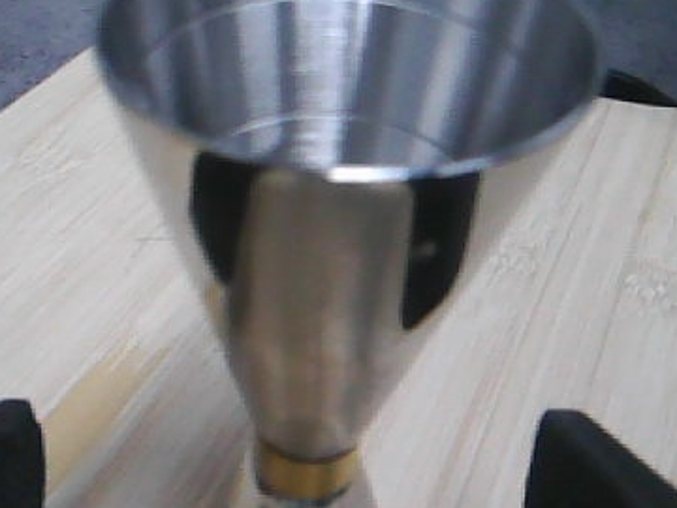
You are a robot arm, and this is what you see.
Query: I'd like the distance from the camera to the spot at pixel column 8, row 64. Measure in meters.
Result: The depth is 0.321 m.
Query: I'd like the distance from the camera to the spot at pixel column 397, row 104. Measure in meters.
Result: The depth is 0.118 m.
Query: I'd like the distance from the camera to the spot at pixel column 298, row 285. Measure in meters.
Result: The depth is 0.085 m.
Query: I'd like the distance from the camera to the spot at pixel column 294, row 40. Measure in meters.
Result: The depth is 0.116 m.
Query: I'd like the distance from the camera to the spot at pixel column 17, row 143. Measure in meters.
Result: The depth is 0.258 m.
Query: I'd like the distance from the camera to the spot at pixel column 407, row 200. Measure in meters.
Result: The depth is 0.076 m.
